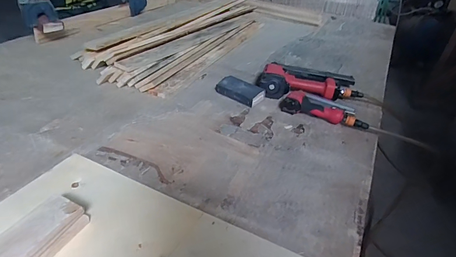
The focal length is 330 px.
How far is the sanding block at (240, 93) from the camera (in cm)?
102.5
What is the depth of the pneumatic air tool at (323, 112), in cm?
98.6
